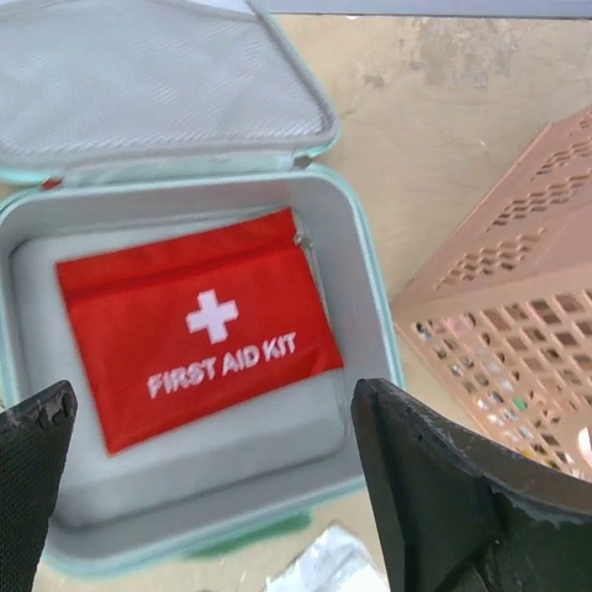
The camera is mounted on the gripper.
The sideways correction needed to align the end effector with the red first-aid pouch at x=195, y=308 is three centimetres to the left.
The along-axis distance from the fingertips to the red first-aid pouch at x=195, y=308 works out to eighteen centimetres.
